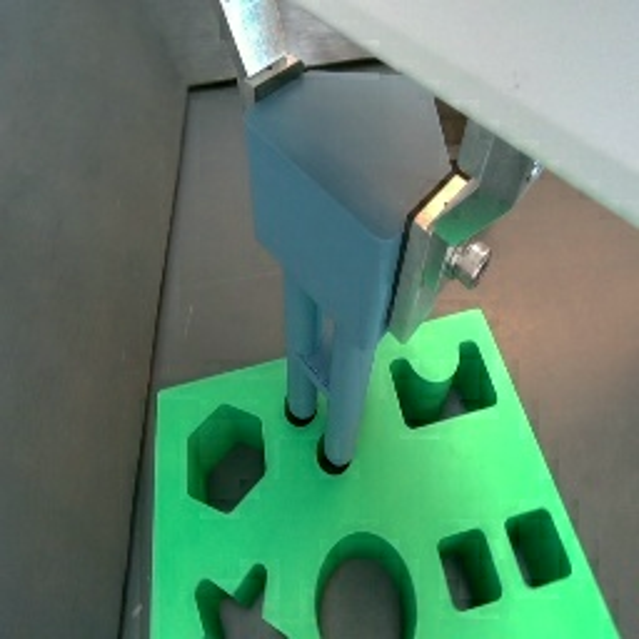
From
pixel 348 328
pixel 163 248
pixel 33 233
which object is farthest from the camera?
pixel 163 248

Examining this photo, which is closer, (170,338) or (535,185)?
(170,338)

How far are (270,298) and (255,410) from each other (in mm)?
119

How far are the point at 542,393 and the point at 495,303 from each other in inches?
2.73

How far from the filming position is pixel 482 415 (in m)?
0.244

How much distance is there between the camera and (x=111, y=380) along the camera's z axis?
0.293m

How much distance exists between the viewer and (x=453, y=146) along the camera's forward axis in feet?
1.393

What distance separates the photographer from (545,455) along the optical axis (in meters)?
0.281

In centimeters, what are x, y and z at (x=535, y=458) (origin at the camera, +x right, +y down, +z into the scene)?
(13.3, 6.1, 23.0)

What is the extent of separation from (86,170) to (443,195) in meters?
0.333

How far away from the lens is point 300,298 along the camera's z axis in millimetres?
178

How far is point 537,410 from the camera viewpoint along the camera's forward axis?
29.6cm

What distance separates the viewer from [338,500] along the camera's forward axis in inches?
8.90

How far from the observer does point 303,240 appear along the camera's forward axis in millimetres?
149

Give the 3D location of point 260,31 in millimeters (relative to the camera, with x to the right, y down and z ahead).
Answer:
(-17, -71, 126)

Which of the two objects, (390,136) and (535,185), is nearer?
(390,136)

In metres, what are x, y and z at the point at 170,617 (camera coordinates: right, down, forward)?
(-0.075, 0.117, 0.205)

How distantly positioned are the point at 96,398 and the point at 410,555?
0.227 meters

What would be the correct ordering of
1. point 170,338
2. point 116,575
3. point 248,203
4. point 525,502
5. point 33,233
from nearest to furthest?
point 525,502, point 116,575, point 33,233, point 170,338, point 248,203

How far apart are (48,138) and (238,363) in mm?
213

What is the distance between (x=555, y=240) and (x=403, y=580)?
0.286 meters

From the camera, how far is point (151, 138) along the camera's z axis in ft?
1.375

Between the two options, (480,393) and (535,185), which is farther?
(535,185)
